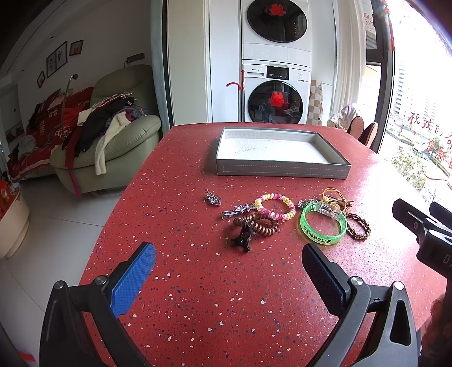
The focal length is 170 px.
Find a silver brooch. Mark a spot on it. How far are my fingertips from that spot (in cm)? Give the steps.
Where the fingertips would meet: at (227, 238), depth ≈ 13.1 cm
Silver brooch: at (212, 198), depth ≈ 27.9 cm
Ahead = object depth - fingertip depth = 27.9 - 13.1 = 14.8 cm
Right of the fingertips ≈ -2.4 cm
Down from the fingertips ≈ -2.7 cm
Total distance = √(ahead² + right² + down²) = √(14.8² + (-2.4)² + (-2.7)²) = 15.2 cm
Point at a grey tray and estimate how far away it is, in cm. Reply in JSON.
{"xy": [282, 169], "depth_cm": 32.1}
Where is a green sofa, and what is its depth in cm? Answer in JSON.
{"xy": [119, 147], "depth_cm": 89.9}
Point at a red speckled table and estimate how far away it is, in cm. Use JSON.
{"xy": [212, 296], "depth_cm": 16.0}
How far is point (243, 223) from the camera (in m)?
0.21
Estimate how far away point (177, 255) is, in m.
0.20
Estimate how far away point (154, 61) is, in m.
0.89
